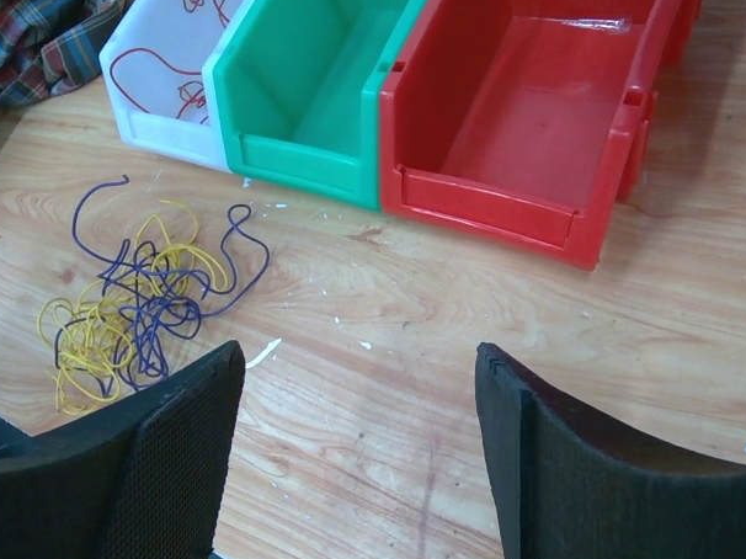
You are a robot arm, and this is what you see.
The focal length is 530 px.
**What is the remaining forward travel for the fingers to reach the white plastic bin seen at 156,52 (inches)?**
12.6

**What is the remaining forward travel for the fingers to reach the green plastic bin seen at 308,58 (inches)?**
11.3

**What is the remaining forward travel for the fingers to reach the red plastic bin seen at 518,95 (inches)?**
8.7

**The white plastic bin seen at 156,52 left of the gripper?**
yes

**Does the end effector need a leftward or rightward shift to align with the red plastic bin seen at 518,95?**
right

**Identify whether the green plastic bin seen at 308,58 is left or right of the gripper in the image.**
left

